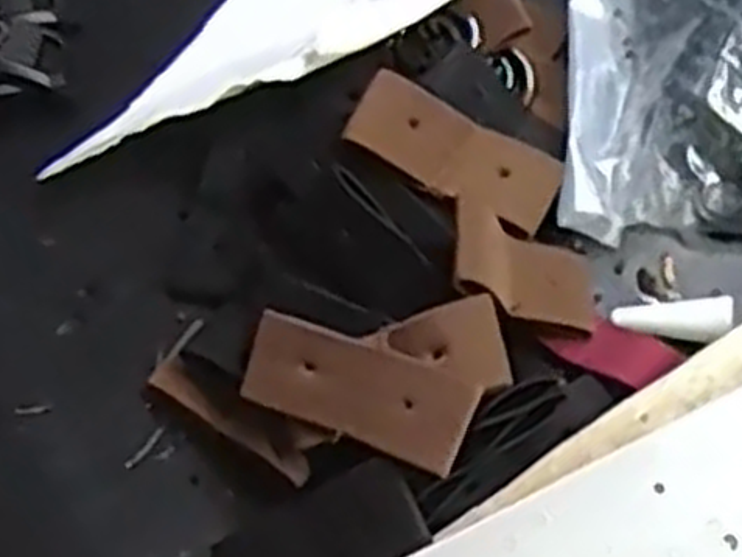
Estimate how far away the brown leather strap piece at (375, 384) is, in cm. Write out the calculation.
Opposite edges: (252, 345), (467, 431)
Actual size ≈ 6.1 cm
Apparent size = √((467 − 252)² + (431 − 345)²) = 232 px
Focal length ≈ 1170 px
Depth = focal length × actual size ÷ apparent size = 1170 × 6.1 ÷ 232 = 30.8 cm
